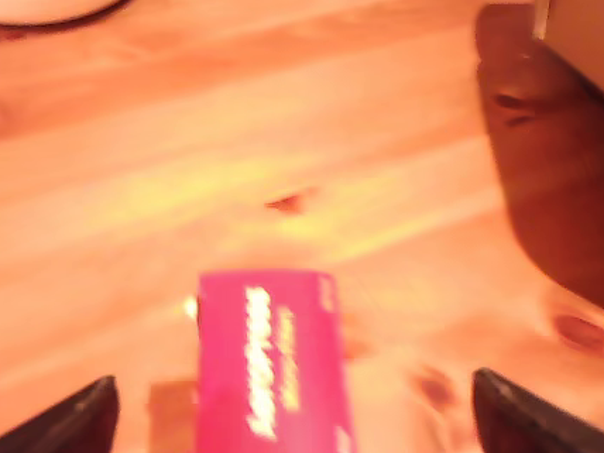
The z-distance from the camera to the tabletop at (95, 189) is 30 cm.
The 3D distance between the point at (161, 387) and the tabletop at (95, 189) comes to 11 cm.
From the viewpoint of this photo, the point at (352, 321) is 25 cm away.
